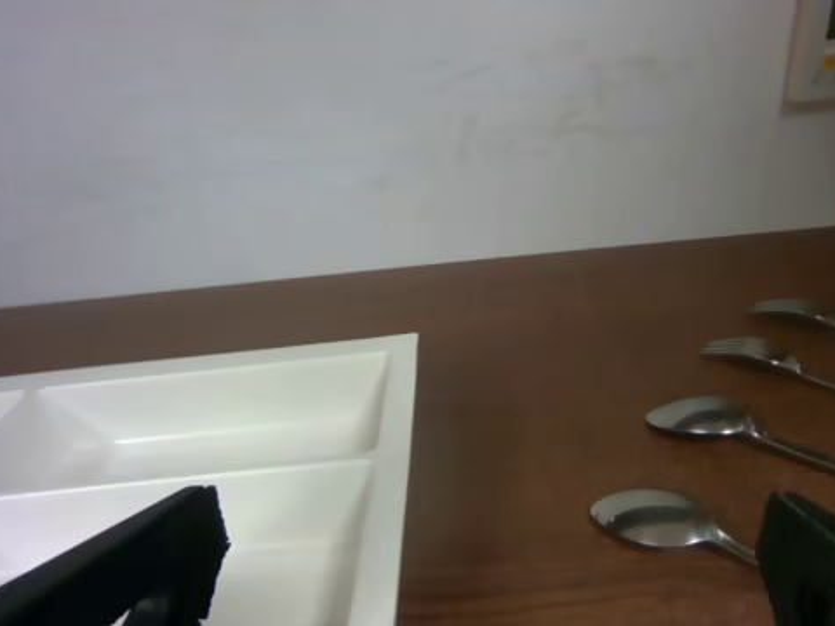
<question>Let me know the depth of the shiny metal spoon seen at column 647, row 515. Give it in centimetres. A rough figure will do. Return JSON.</question>
<answer>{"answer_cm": 31}</answer>
<question>Relative to the gripper, how far over to the left or right is the shiny metal spoon seen at column 647, row 515 (centimetres)? A rough figure will do. Return JSON. Count right as positive.</question>
<answer>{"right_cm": 9}</answer>
